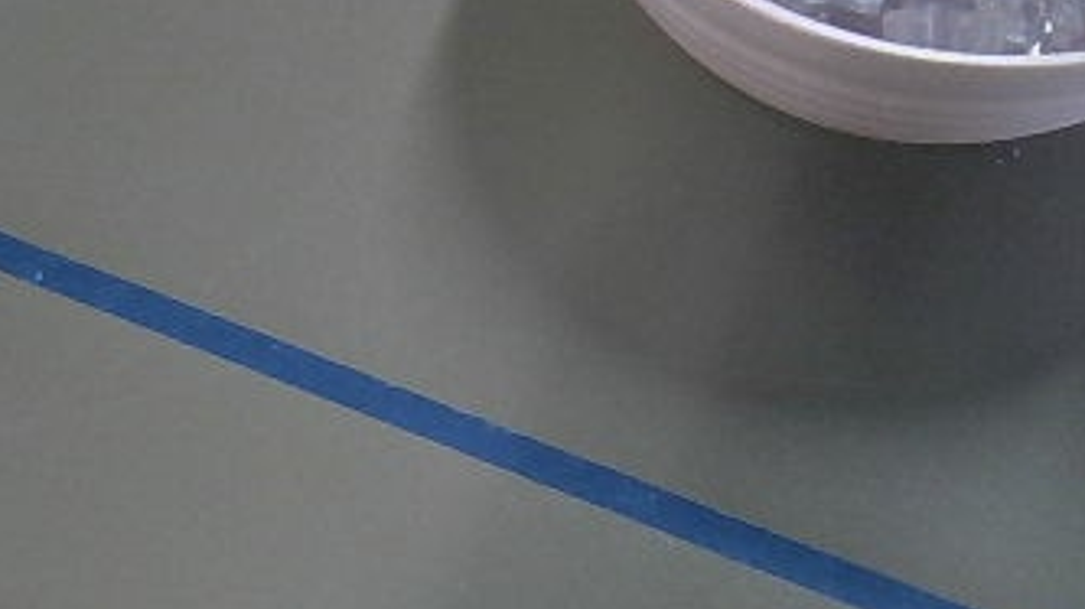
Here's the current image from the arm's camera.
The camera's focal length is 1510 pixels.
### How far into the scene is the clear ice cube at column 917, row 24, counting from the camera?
~13.4 in

